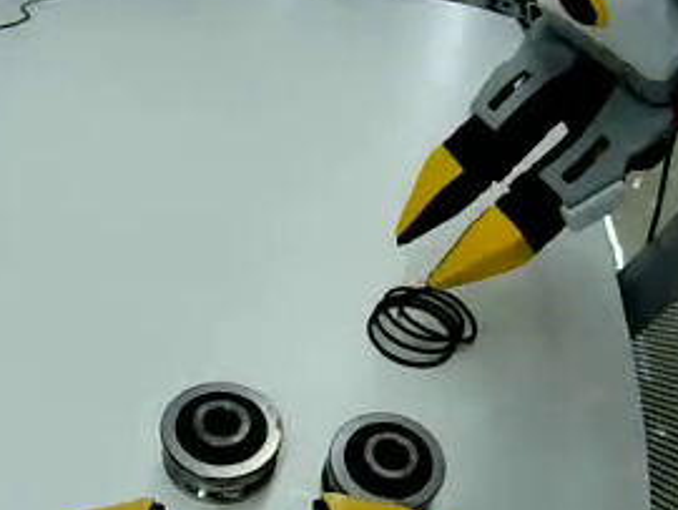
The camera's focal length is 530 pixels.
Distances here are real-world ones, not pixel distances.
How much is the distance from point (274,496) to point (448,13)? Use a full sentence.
The direct distance between point (274,496) and point (448,13) works out to 125 cm.

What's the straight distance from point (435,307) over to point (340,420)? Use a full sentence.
The distance separating point (435,307) and point (340,420) is roughly 9 cm.

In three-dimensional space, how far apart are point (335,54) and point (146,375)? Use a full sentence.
Point (335,54) and point (146,375) are 56 cm apart.

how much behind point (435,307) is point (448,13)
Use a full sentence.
Behind point (435,307), at a greater camera distance, sits point (448,13), by 91 cm.

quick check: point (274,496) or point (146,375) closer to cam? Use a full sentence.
Of point (146,375) and point (274,496), the one nearer the lens is point (274,496).

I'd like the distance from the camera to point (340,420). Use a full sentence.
Measured from the camera, point (340,420) is 21 cm away.

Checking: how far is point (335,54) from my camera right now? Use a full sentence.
Point (335,54) appears at a camera distance of 67 cm.

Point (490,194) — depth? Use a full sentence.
The range from the camera to point (490,194) is 39 cm.

